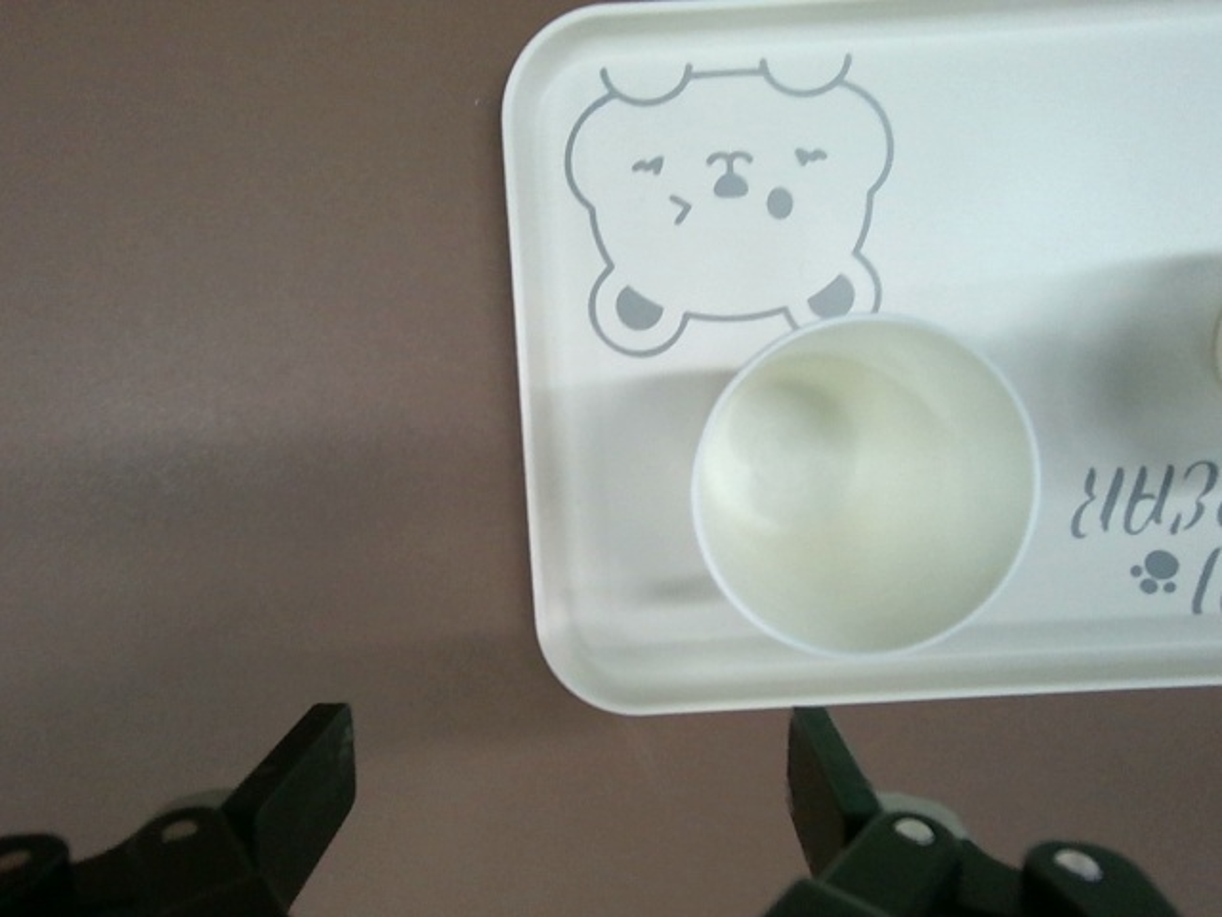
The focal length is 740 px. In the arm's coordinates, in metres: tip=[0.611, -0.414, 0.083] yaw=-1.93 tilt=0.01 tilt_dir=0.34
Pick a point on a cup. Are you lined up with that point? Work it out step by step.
Cup: at (863, 484)
Where the gripper would land: (588, 633)
Error right in the picture ≈ 0.091 m
Error up in the picture ≈ 0.048 m
Picture right, in the arm's axes = (cos(yaw), sin(yaw)) = (cos(-1.93), sin(-1.93)) = (-0.352, -0.936)
Picture up, in the arm's axes = (-sin(yaw), cos(yaw)) = (0.936, -0.352)
Move = error right · picture right + error up · picture up = 0.091 · (-0.352, -0.936) + 0.048 · (0.936, -0.352) = (0.013, -0.102) m
Goal = tip + move = (0.611, -0.414) + (0.013, -0.102) = (0.624, -0.516) m
Distance to move = √(0.013² + (-0.102)²) = 0.103 m
Lined up (within 0.02 m)? 0.103 ≥ 0.02, so no
